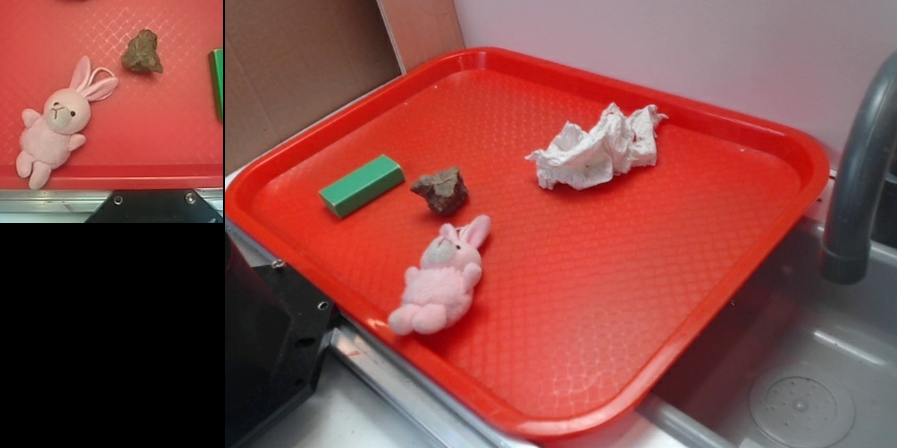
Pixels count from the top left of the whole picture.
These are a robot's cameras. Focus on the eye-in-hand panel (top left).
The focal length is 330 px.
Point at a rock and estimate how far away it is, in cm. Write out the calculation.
Location: (142, 52)
Edges: (125, 51), (156, 51)
Size in pixels = 156 - 125 = 31 px
True size: about 2.5 cm
Depth = focal length * true size / size in pixels = 330 * 2.5 / 31 = 26.6 cm
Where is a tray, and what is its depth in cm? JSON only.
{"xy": [125, 167], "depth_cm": 27.9}
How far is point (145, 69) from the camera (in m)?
0.26
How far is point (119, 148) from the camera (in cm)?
28.2
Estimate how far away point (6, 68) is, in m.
0.28
